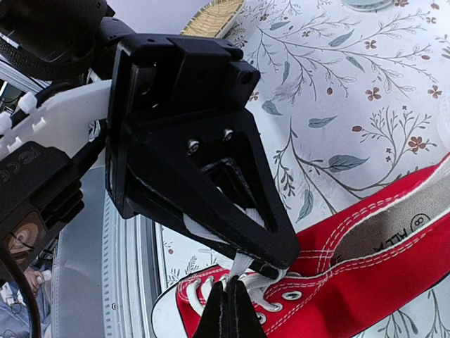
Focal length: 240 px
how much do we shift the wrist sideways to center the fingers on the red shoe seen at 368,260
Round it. 7 centimeters right
